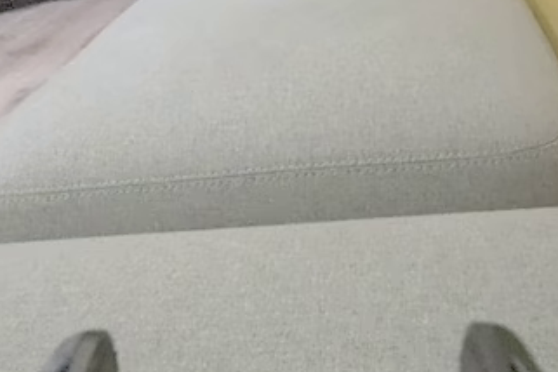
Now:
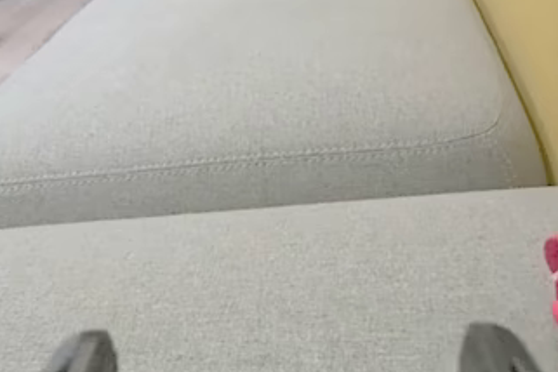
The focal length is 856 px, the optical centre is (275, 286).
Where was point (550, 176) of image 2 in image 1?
out of view
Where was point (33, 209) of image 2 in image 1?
[70, 219]
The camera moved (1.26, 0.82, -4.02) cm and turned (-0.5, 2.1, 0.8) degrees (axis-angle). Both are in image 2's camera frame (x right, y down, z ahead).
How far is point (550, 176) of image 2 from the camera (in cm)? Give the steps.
Match in image 1: out of view, so can't triangulate
Estimated depth ≈ 73.1 cm
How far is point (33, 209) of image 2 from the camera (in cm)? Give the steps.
Match in image 1: (70, 219)
Lens distortion: small
With the camera's turn undone = (70, 219) rotated by (0.5, -2.1, -0.8) degrees = (35, 214)
Parallax in y = 214 − 209 = 5 px, too small to triangulate
Estimated depth ≈ 72.4 cm
